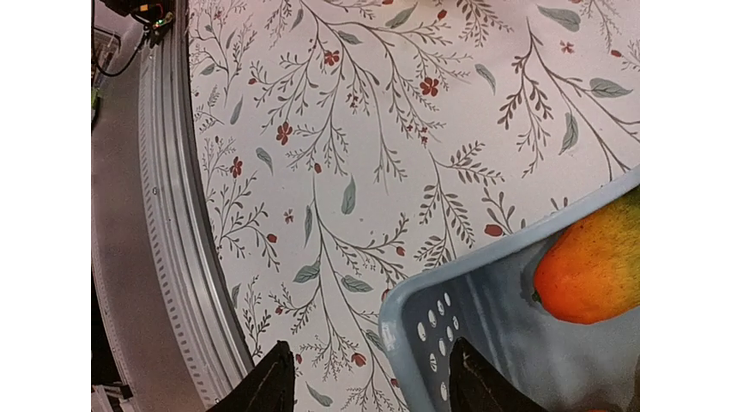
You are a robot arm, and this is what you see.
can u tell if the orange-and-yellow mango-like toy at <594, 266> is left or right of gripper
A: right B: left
A
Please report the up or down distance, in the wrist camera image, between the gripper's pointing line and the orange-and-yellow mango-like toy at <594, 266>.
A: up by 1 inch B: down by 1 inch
A
